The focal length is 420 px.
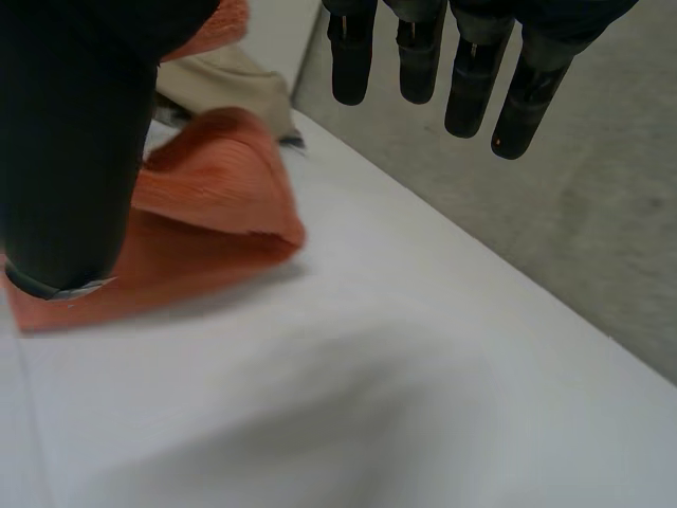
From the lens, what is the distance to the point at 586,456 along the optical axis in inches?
11.26

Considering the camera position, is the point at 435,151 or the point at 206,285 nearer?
the point at 206,285

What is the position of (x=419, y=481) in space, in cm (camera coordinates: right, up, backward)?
(4.4, -12.1, -21.7)

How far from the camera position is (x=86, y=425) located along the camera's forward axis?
17.8 centimetres

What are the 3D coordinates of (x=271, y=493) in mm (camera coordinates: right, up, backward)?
(-28, -108, -184)

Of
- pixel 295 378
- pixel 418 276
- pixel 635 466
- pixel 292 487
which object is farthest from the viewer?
pixel 418 276

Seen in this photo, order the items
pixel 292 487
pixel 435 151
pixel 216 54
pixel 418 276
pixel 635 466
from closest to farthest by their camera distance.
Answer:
1. pixel 292 487
2. pixel 635 466
3. pixel 418 276
4. pixel 216 54
5. pixel 435 151

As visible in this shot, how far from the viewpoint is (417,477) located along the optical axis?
0.219 meters

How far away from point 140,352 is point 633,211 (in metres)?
0.519

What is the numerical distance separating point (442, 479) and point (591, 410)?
7.53 inches

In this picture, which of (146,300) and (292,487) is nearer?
(292,487)

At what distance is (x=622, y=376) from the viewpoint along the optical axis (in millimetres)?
417

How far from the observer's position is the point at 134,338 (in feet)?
0.740

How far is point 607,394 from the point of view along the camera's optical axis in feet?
1.222

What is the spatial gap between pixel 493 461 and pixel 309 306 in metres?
0.155

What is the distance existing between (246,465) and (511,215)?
0.498 meters

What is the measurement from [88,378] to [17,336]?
43mm

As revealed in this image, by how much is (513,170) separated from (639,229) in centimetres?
16.5

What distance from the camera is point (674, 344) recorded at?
1.478 feet

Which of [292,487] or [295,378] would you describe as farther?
[295,378]

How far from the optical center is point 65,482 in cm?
15.8

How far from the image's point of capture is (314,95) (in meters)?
0.849

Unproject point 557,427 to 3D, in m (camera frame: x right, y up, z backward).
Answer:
(0.163, -0.129, -0.301)
